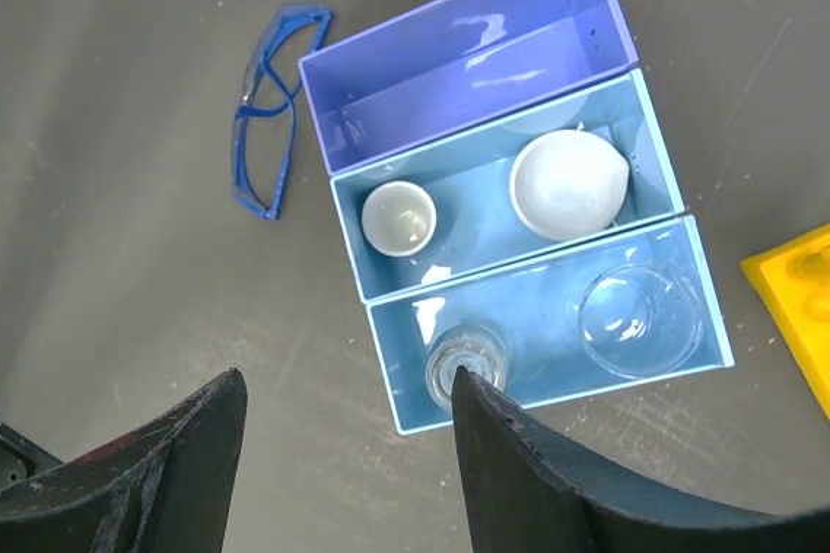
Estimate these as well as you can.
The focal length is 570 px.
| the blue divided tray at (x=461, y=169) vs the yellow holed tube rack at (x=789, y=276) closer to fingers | blue divided tray |
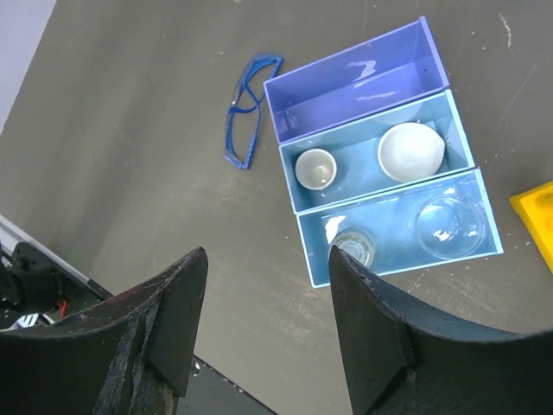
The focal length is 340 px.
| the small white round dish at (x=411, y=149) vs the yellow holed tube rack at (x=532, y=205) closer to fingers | small white round dish |
